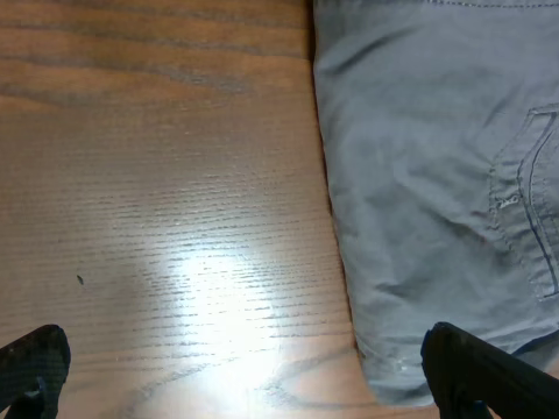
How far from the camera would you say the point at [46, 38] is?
7.0 inches
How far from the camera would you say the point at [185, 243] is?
9.1 inches
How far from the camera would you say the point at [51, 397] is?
3.3 inches
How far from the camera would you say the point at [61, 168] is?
7.8 inches
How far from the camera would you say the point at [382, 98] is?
9.2 inches
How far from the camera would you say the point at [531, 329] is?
13.2 inches
